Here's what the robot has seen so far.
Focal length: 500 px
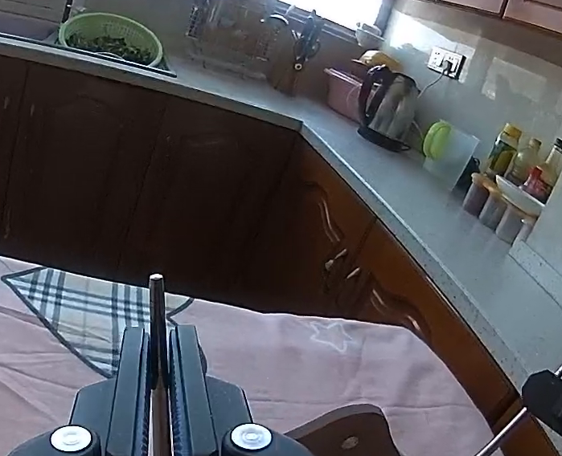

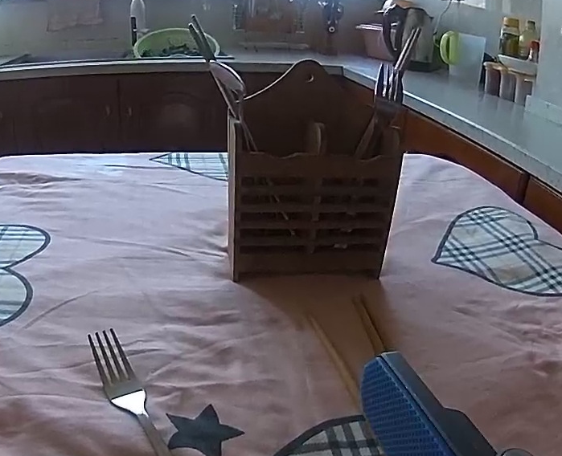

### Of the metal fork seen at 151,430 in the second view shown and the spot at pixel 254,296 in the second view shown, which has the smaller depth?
The metal fork seen at 151,430 in the second view shown.

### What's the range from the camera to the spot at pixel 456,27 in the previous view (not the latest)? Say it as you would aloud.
One hundred sixty-two centimetres.

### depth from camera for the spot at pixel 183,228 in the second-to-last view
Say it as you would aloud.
One hundred thirty-six centimetres.

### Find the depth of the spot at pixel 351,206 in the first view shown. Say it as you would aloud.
One hundred four centimetres.

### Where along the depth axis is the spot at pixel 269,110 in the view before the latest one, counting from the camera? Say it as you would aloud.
One hundred twenty-eight centimetres.

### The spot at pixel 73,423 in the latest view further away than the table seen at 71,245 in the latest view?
No.

